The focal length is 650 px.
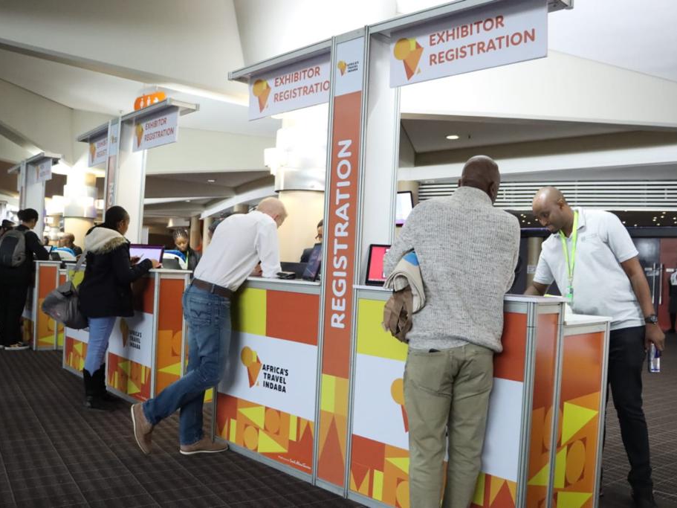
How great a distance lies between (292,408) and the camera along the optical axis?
3468mm

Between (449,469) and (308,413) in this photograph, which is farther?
(308,413)

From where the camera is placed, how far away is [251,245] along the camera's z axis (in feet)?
11.9

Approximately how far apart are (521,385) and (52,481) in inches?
90.7

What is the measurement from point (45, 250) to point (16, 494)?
5.06m

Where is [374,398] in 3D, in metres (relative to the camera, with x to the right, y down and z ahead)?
(0.17, 0.67, 3.02)

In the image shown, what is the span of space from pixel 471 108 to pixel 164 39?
428 centimetres

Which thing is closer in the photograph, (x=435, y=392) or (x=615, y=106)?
(x=435, y=392)

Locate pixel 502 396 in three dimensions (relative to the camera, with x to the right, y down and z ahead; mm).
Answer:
(617, 536, 2428)

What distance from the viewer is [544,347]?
2.42 meters

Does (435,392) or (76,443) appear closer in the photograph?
(435,392)

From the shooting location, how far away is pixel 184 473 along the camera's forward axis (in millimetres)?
3370

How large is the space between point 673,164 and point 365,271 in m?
8.29

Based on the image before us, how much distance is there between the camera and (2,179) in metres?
21.3

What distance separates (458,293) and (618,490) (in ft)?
6.21

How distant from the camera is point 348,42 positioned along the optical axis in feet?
11.1

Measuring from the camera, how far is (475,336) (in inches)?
88.6

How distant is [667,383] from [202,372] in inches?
217

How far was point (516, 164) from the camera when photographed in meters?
11.5

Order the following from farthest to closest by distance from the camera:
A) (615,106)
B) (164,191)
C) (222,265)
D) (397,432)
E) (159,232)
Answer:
(159,232) > (164,191) > (615,106) > (222,265) > (397,432)

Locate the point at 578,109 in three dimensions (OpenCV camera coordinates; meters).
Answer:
(3.13, -1.88, 8.43)

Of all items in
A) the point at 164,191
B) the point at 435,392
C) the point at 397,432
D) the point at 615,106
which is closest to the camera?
the point at 435,392

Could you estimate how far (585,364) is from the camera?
2734mm
